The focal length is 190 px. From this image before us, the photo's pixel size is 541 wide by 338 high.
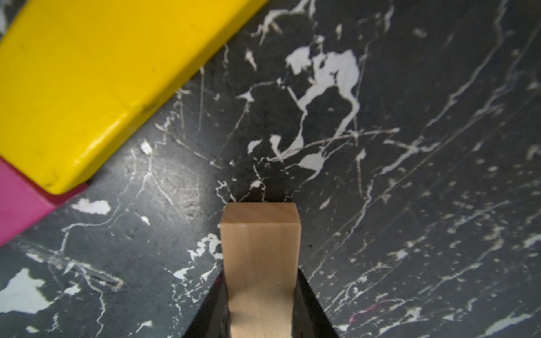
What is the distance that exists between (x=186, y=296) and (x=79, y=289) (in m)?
0.053

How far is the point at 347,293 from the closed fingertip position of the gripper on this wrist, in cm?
4.9

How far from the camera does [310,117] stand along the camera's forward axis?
68mm

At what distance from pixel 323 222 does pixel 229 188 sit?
1.76 inches

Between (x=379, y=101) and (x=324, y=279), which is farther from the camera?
(x=324, y=279)

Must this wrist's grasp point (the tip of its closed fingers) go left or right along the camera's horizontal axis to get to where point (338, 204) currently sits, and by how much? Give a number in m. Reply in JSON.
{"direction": "right", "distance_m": 0.033}

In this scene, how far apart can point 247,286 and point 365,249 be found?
0.059 meters

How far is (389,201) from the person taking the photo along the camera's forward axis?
0.272 ft

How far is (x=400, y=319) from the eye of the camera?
0.384 feet

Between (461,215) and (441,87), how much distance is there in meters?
0.059

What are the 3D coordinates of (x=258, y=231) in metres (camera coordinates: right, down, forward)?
(-0.001, 0.020, 0.068)

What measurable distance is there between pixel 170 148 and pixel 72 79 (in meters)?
0.030

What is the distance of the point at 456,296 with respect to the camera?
0.110 m

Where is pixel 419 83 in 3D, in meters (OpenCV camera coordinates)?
(0.054, -0.028, 0.065)

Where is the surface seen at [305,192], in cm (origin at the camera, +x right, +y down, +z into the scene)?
(1.8, 0.8, 8.0)

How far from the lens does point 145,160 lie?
72mm

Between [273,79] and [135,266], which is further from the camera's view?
[135,266]

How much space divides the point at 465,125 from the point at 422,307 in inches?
4.04

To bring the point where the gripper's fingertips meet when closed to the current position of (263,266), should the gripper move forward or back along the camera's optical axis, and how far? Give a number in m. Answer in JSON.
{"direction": "back", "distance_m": 0.022}

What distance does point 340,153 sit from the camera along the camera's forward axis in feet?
0.241

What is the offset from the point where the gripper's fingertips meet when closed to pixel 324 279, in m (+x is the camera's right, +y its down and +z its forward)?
(0.032, 0.003, 0.005)

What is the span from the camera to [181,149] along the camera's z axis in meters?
0.071

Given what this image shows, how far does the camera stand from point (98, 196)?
7.7cm

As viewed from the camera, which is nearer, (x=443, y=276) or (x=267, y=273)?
(x=267, y=273)

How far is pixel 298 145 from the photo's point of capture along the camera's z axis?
72mm
